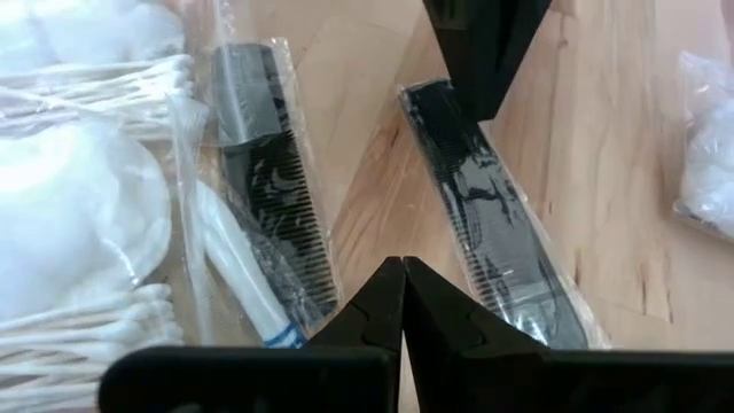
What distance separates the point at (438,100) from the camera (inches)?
Looks like 6.7 inches.
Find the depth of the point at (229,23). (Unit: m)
Around 0.176 metres.
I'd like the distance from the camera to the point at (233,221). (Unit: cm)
It's 12.9 centimetres away.
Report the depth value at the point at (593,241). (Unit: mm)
About 149 millimetres.
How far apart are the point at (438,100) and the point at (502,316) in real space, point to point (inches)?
Around 3.8 inches.
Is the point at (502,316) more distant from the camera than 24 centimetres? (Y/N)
N.
